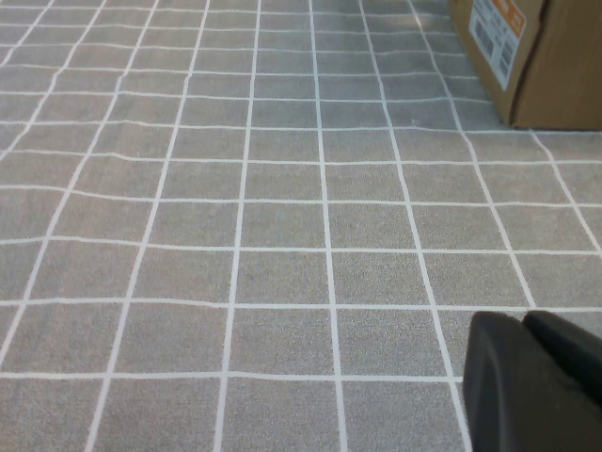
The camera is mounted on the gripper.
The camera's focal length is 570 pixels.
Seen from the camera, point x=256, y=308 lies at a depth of 27.2 cm.
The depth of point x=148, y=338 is 25.8 cm.
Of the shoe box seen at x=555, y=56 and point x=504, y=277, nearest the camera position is point x=504, y=277.
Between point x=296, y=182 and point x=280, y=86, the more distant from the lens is point x=280, y=86.
